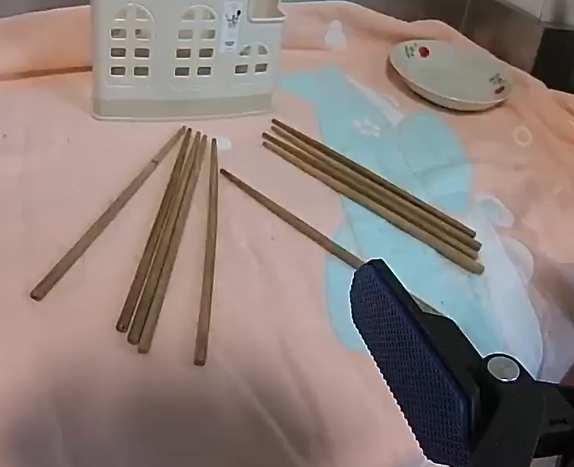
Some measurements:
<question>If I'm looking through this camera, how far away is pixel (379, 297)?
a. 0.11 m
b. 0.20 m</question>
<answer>a</answer>
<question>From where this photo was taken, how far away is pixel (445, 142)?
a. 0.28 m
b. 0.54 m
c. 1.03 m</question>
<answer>b</answer>
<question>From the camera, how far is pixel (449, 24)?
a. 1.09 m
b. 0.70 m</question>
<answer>b</answer>
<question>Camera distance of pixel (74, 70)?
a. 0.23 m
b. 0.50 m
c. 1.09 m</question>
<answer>b</answer>
